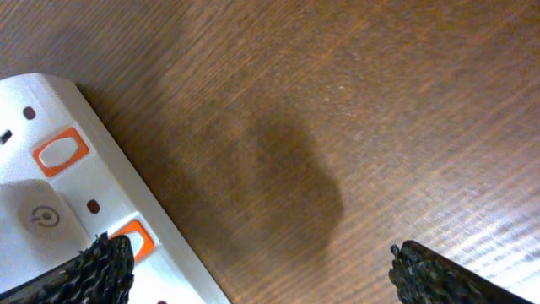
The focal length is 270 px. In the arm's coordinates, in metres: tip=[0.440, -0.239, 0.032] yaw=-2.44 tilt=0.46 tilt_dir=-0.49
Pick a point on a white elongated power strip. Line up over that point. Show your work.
White elongated power strip: pixel (61, 150)
Where the gripper would land: (282, 221)
Offset right in the image: about -0.100 m
Offset up in the image: about 0.035 m
Image right, in the arm's axes = (cos(yaw), sin(yaw)) = (cos(-2.44), sin(-2.44)) = (-0.764, -0.645)
Image up, in the arm's axes = (-sin(yaw), cos(yaw)) = (0.645, -0.764)
Move = offset right * image right + offset up * image up = -0.100 * (-0.764, -0.645) + 0.035 * (0.645, -0.764) = (0.099, 0.038) m
Target = tip + move = (0.440, -0.239) + (0.099, 0.038) = (0.539, -0.201) m
Length of the move = sqrt(0.099^2 + 0.038^2) = 0.106 m
Lined up to begin with (within 0.02 m)? 0.106 >= 0.02, so no
